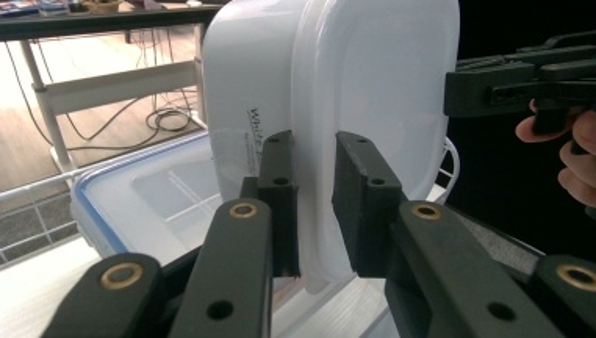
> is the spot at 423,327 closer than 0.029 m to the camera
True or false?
False
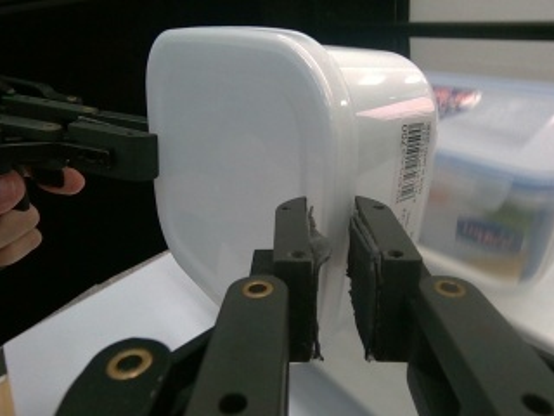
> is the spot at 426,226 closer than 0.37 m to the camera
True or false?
True
